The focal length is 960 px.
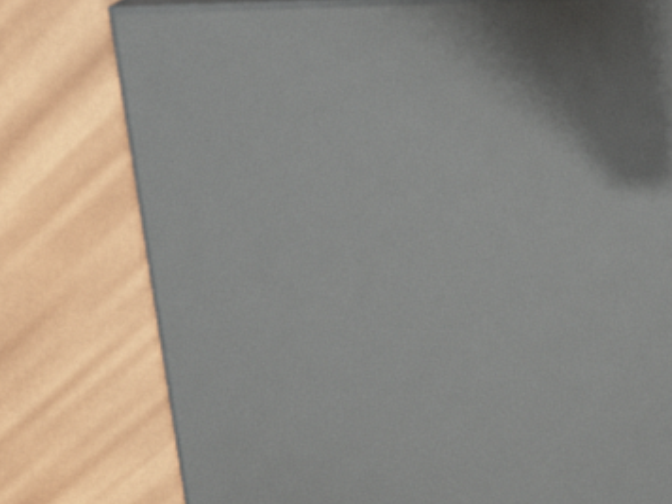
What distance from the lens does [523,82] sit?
10.6 centimetres

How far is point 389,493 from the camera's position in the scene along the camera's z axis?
0.428 ft

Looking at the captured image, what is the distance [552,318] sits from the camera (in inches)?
4.63

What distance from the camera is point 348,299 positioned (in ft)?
0.39

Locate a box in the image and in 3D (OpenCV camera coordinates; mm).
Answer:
(567, 306), at (29, 7, 117)

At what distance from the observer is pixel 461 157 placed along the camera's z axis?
110 millimetres

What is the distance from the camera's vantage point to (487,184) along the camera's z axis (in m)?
0.11

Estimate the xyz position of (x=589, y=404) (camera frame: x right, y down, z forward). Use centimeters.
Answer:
(3.3, 2.0, 12.2)

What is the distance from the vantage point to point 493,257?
115 millimetres

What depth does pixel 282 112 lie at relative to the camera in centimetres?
11.0
